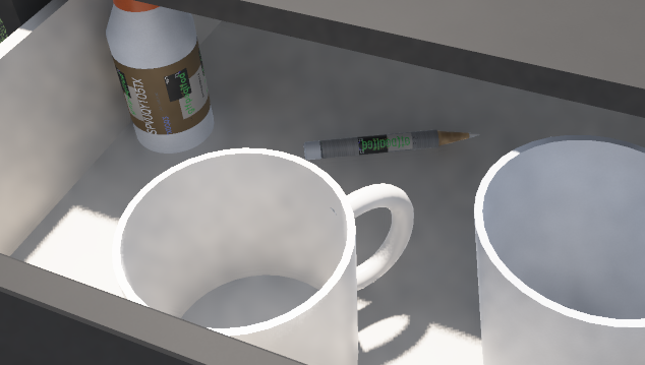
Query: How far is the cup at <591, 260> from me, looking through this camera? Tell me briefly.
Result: About 13 inches from the camera.
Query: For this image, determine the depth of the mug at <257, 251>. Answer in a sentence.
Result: It's about 14 inches away.
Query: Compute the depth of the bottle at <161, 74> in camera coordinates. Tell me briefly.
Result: Estimated at 16 inches.
